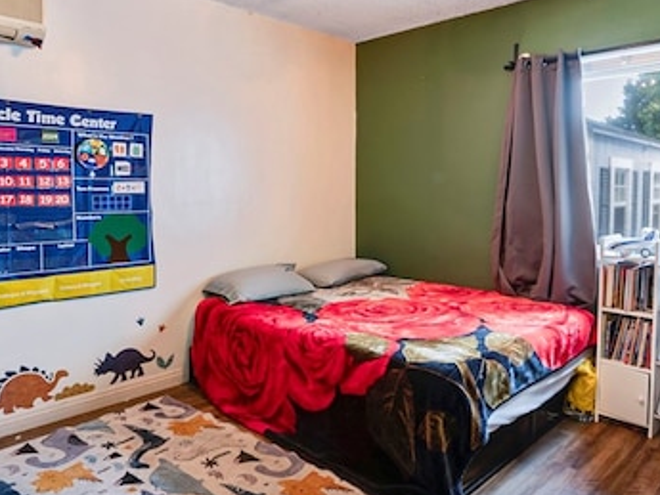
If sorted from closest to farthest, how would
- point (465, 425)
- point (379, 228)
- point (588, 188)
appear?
point (465, 425), point (588, 188), point (379, 228)

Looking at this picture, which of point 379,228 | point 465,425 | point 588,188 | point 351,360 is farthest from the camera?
point 379,228

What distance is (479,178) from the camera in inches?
133

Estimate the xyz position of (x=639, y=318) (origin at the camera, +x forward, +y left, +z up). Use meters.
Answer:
(2.54, -1.65, -0.37)

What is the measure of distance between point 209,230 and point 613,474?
263 centimetres

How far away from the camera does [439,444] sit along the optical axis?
1927 millimetres

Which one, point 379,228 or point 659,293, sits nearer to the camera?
point 659,293

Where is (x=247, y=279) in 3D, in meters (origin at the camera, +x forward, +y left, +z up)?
(3.28, 0.50, -0.19)

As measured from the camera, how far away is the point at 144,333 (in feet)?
10.6

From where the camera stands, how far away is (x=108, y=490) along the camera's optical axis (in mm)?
2276

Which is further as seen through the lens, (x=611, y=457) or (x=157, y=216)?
(x=157, y=216)

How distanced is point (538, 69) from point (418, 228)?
1.46m

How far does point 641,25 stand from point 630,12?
0.35 ft

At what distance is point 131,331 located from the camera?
3.17 m

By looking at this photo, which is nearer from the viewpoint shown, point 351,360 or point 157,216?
point 351,360

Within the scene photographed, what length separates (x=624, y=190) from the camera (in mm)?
3007

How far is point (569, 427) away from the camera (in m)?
2.67

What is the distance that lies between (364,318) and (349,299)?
48 centimetres

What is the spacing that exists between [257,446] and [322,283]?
1.27m

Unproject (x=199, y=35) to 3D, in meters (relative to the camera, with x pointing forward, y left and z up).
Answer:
(3.18, 0.83, 1.39)

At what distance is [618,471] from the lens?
2241mm

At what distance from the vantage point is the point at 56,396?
2.94 m

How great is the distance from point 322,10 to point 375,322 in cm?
215
